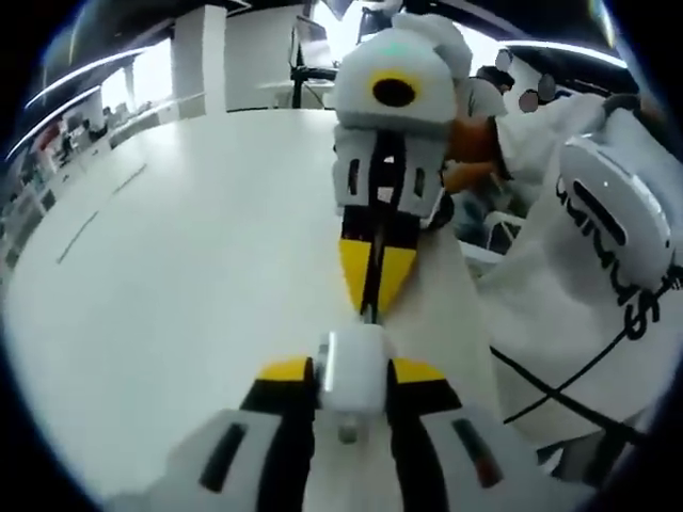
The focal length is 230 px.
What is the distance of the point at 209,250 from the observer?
0.185 metres

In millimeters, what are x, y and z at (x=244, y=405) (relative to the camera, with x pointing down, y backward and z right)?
(58, -66, -39)

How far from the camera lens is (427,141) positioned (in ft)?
0.446

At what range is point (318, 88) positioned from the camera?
1.634 m

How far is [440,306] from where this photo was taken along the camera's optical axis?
169 mm

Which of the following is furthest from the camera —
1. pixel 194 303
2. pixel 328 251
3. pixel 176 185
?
pixel 176 185

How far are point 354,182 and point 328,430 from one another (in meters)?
0.158

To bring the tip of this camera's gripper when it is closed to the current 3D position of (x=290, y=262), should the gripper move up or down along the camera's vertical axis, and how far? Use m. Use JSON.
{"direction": "up", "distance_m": 0.043}

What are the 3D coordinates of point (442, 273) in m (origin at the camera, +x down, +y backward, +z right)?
(0.017, -0.193, 0.089)

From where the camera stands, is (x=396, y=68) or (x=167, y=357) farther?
(x=167, y=357)

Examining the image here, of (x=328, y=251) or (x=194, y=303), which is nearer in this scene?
(x=194, y=303)

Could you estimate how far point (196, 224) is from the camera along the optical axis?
20.7 cm

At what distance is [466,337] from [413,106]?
16.7 cm

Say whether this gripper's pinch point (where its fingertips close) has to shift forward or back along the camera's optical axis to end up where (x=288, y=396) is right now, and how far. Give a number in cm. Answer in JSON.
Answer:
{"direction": "back", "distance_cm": 5.0}

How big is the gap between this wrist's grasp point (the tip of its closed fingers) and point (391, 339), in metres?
0.042

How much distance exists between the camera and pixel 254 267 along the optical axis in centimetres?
17.9

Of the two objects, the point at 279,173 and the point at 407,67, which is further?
the point at 279,173

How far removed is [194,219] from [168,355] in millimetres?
157

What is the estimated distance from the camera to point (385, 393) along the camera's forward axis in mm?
86

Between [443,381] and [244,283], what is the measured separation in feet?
0.505

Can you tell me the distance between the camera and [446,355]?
140mm

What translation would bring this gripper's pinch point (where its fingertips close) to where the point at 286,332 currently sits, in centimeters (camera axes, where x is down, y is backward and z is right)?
(0.3, -2.0, -3.8)

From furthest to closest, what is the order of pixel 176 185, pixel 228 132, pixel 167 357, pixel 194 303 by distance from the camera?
pixel 228 132 > pixel 176 185 > pixel 194 303 > pixel 167 357

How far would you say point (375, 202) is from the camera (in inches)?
5.85

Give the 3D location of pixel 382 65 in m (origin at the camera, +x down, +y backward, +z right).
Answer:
(-0.102, -0.089, 0.020)

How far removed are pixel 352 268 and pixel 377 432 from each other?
10.7 centimetres

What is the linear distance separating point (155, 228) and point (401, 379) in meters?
0.288
